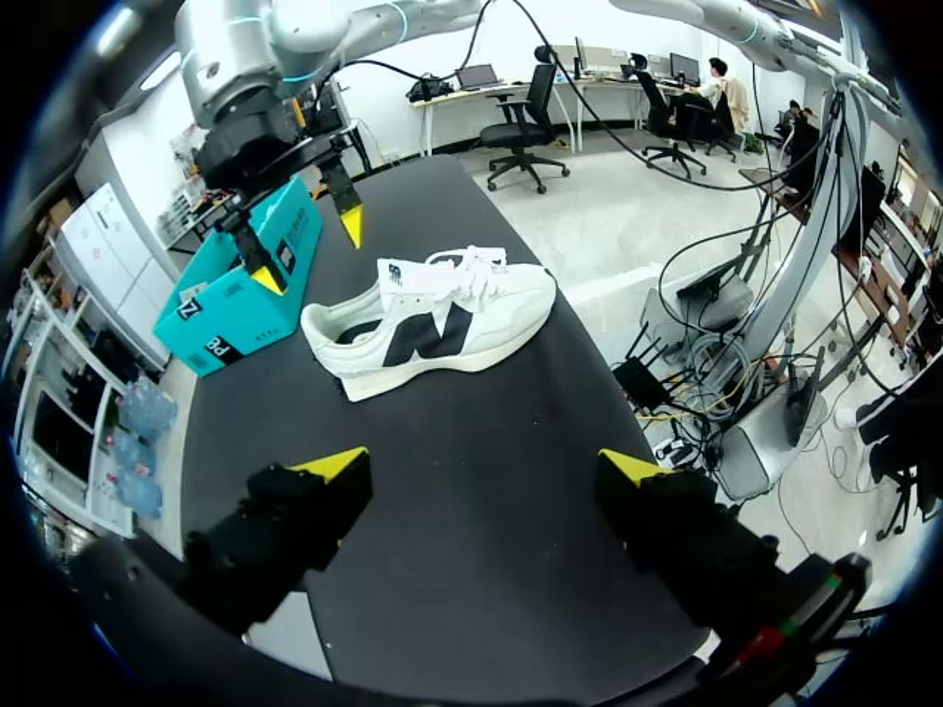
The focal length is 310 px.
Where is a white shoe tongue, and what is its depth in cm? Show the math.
Position in the image: (401, 279)
Endpoints: (379, 285), (453, 285)
Apparent span = 453 - 379 = 74 px
True span ≈ 7.3 cm
Depth = focal length · true span / apparent span = 310 · 7.3 / 74 = 30.6 cm
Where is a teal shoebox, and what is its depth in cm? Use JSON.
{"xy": [233, 317], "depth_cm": 38.1}
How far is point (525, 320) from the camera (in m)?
0.345
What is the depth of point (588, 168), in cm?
221.6
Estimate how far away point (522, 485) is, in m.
0.271
